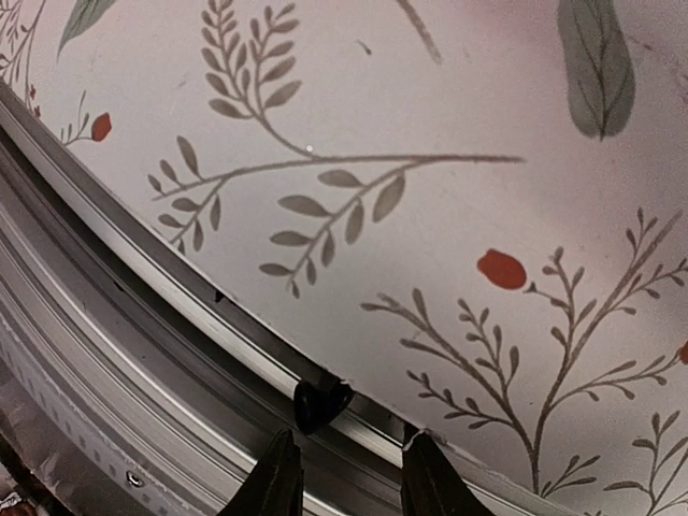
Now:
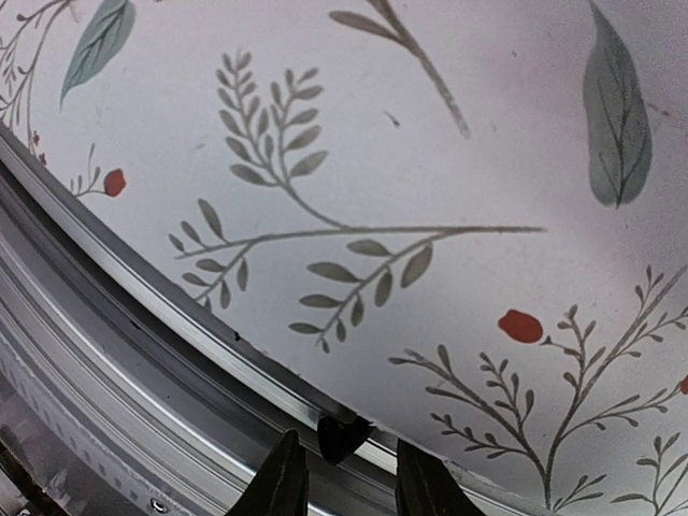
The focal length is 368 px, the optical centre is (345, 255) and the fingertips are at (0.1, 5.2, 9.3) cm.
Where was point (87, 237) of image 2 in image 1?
[73, 191]
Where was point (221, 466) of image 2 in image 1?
[196, 434]
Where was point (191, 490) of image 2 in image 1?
[166, 462]
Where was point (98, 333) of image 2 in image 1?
[80, 291]
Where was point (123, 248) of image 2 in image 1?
[103, 197]
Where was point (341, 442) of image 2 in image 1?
[317, 411]
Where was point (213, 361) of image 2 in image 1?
[194, 324]
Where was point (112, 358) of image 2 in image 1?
[91, 315]
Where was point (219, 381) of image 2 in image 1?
[197, 345]
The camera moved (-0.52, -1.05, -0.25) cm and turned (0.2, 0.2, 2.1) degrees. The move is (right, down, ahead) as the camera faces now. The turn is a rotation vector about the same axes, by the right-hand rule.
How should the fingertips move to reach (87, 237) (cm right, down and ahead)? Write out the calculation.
Same point in image 1: (73, 191)
Lens distortion: too large to triangulate
Depth by eye: about 10.6 cm
Right of the camera: about -9.0 cm
Down from the camera: about -0.6 cm
Offset = (right, down, depth) - fingertips = (-9.0, -0.6, 10.6) - (0.1, 5.2, 9.3) = (-9.1, -5.8, 1.3) cm
Between the fingers? no
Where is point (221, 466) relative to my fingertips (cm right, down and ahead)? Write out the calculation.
Same point in image 1: (196, 434)
Lens distortion: too large to triangulate
Depth by eye: about 9.9 cm
Right of the camera: about -3.9 cm
Down from the camera: about 6.7 cm
Offset = (right, down, depth) - fingertips = (-3.9, 6.7, 9.9) - (0.1, 5.2, 9.3) = (-4.0, 1.5, 0.6) cm
Between the fingers? maybe
